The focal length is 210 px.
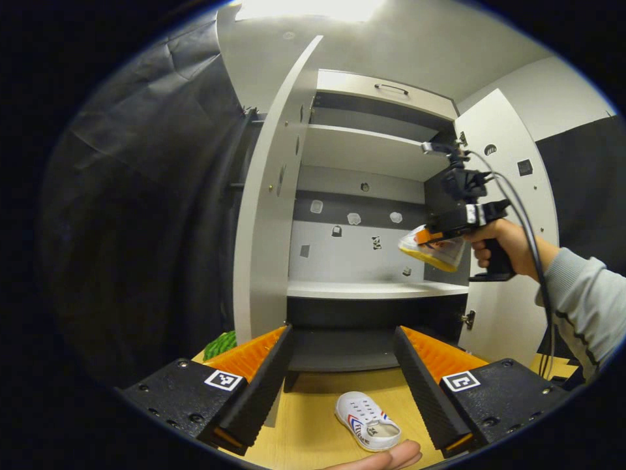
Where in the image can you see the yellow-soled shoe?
(439,258)

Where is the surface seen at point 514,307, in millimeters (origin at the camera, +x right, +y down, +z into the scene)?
(398, 170, 243)

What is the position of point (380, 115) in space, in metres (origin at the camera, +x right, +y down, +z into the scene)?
(0.199, -0.438, 0.542)

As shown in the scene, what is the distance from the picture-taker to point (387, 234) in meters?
0.695

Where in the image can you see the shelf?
(352,290)

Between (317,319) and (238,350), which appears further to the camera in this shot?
(317,319)

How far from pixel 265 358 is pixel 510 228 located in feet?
1.046

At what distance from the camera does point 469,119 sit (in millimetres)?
387

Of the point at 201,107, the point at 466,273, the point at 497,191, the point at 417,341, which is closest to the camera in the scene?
the point at 417,341

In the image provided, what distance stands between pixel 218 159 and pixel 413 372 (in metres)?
1.004

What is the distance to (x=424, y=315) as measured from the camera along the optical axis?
592mm

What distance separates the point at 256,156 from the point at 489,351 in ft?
1.949

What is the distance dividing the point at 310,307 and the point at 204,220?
1.903 feet

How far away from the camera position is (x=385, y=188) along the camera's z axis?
0.704m

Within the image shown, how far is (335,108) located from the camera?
0.537 meters

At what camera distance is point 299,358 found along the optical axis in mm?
374

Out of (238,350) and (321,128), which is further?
(321,128)

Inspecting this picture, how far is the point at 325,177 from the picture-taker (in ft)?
2.309

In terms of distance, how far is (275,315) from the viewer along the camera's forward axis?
269 millimetres
